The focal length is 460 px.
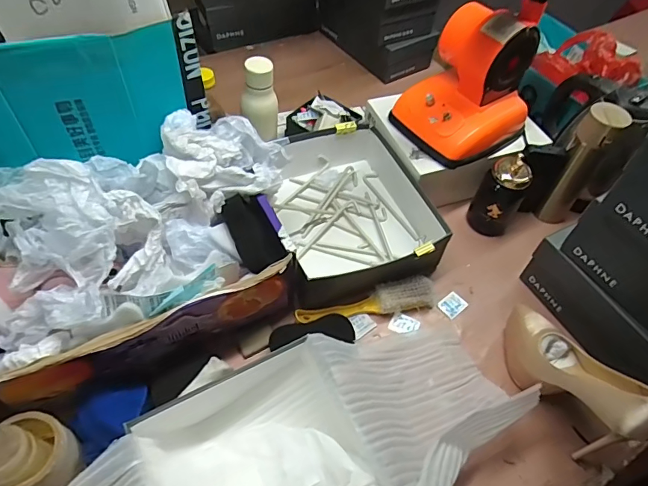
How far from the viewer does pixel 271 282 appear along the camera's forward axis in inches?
26.35

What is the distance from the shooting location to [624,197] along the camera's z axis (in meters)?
0.550

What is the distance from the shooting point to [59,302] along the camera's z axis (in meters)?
0.549

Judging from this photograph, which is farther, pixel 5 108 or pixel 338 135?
pixel 338 135

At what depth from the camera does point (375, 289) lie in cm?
75.1

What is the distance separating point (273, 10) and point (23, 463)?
1.473 m

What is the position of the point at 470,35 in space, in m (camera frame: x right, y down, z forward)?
(0.236, -0.334, 0.731)

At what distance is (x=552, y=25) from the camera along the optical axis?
1.066 metres

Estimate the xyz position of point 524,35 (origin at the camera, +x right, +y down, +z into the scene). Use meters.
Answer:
(0.315, -0.325, 0.713)

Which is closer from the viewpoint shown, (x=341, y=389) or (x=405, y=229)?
(x=341, y=389)

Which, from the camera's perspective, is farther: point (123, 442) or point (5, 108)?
point (5, 108)

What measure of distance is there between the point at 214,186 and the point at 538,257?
0.523 metres

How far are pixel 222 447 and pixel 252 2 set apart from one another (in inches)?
57.55

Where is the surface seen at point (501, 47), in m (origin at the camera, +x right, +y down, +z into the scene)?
(0.276, -0.304, 0.706)

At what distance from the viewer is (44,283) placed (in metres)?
0.586

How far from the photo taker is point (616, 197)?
0.560m

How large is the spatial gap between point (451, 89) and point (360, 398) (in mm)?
544

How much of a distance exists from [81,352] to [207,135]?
12.98 inches

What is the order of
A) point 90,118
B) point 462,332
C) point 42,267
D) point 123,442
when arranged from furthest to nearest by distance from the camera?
point 462,332 > point 90,118 > point 42,267 > point 123,442

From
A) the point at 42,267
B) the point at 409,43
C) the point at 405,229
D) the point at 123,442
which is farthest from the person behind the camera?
the point at 409,43

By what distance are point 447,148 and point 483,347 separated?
0.337m

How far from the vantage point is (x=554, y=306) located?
74.7cm

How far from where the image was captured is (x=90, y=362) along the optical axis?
59.2cm
